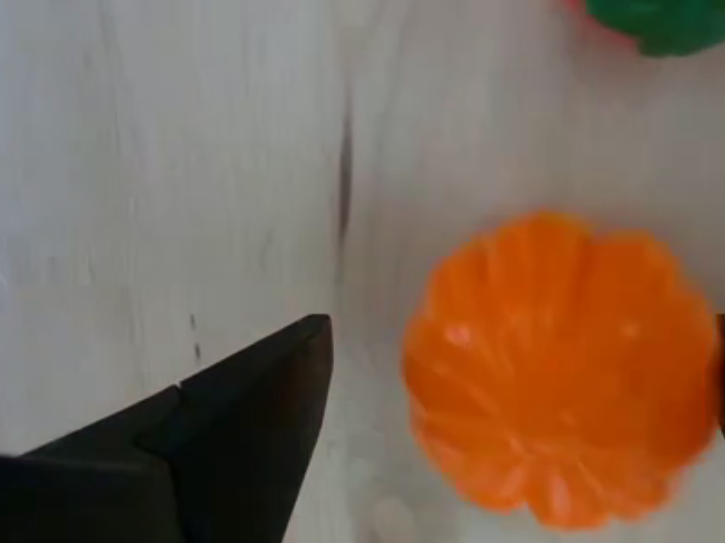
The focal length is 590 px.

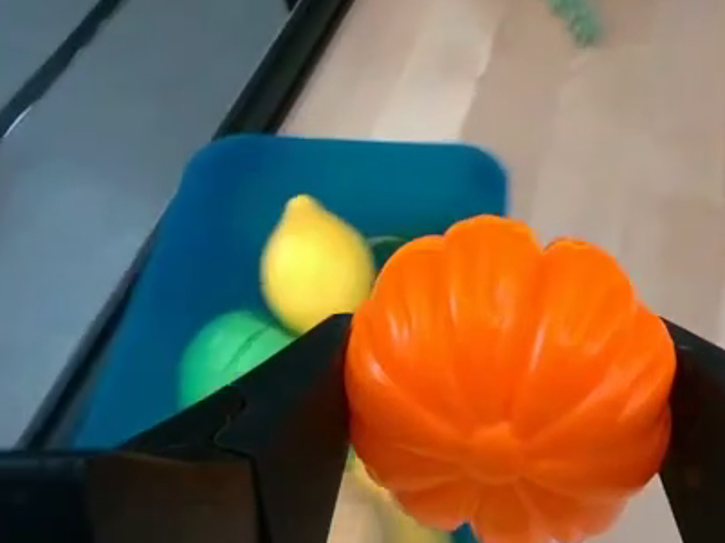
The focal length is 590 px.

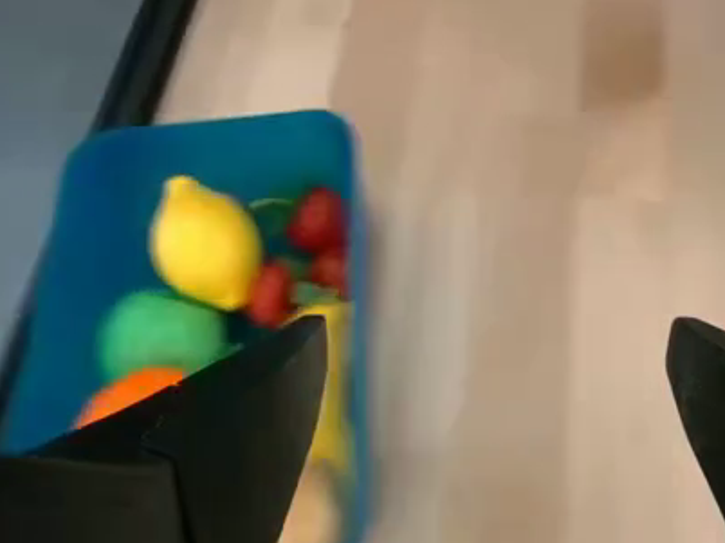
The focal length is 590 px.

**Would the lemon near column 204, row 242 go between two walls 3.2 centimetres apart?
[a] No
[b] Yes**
a

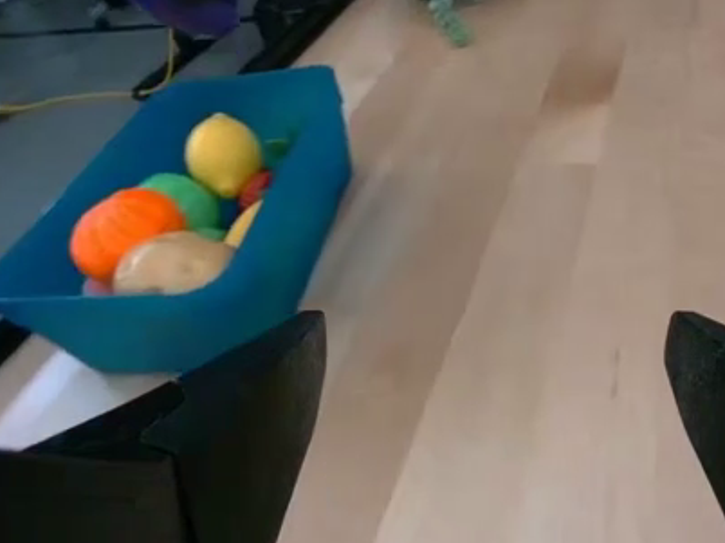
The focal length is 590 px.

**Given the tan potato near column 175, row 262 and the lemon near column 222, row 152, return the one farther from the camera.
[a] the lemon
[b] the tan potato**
a

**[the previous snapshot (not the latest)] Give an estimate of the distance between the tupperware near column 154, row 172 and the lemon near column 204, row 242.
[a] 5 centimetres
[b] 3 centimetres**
a

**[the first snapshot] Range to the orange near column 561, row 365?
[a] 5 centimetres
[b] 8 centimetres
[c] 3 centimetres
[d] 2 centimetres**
b

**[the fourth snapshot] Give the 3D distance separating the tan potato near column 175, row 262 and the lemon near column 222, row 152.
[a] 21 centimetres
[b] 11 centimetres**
b

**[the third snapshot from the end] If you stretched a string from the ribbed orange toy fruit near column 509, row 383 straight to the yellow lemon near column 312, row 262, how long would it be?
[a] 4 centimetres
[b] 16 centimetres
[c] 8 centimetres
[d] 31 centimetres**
b

